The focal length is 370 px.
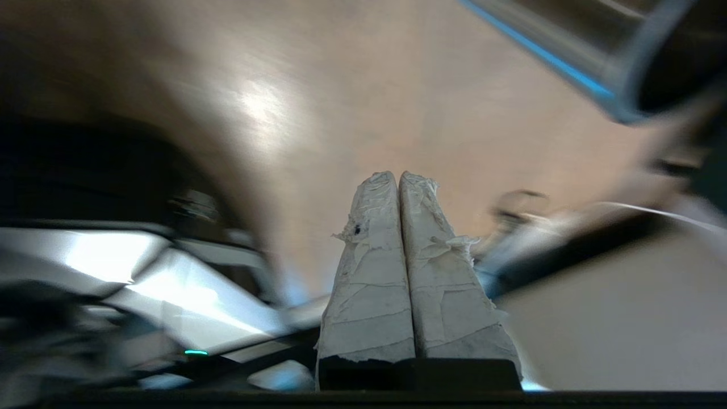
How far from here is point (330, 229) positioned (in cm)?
86.4

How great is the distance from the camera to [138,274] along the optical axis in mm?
392

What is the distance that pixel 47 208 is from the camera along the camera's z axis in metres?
0.320

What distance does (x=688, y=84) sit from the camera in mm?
350

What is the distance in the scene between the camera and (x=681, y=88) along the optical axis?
0.350 meters

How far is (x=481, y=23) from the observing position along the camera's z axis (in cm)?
57.4

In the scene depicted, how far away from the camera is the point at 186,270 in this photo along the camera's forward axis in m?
0.420

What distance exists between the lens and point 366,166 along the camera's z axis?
0.752 meters

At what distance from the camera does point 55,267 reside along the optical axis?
34.6cm
